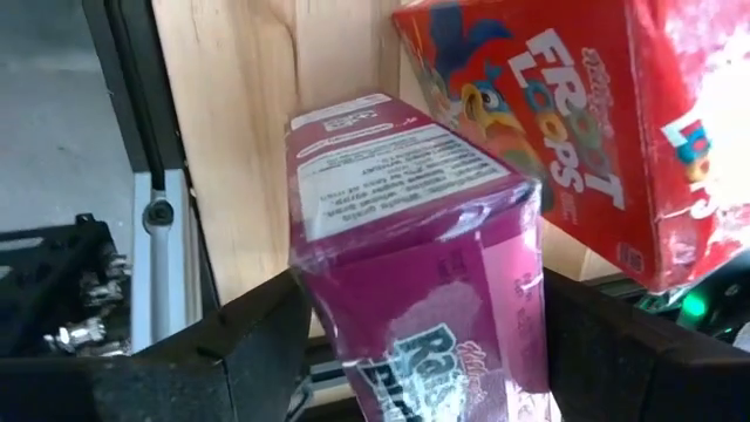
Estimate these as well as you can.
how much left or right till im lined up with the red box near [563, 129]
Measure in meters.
0.032 m right

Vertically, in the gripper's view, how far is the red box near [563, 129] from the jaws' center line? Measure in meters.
0.042 m up

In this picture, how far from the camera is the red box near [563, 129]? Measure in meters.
approx. 0.091 m

